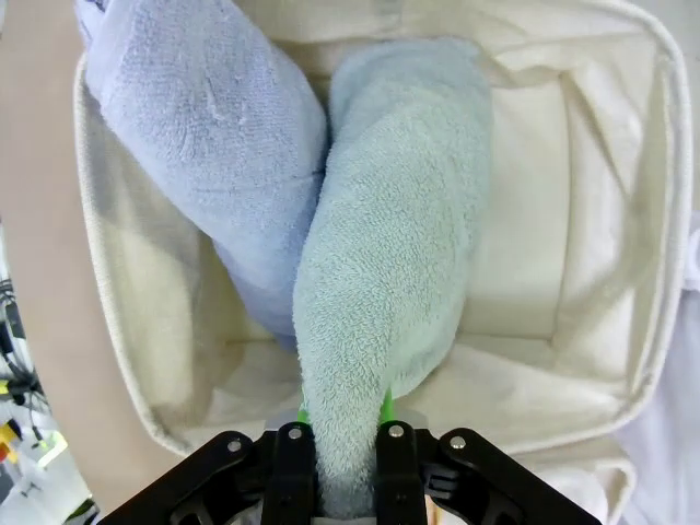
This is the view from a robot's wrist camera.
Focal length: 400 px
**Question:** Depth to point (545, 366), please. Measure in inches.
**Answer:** About 8.4 in.

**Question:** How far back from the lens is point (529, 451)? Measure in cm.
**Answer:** About 17.6 cm.

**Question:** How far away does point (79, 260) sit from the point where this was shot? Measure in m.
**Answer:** About 0.308 m.

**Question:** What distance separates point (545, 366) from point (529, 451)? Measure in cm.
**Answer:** About 5.6 cm.

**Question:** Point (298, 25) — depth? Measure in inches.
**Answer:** About 6.5 in.

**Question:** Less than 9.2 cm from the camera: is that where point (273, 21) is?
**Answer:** No.

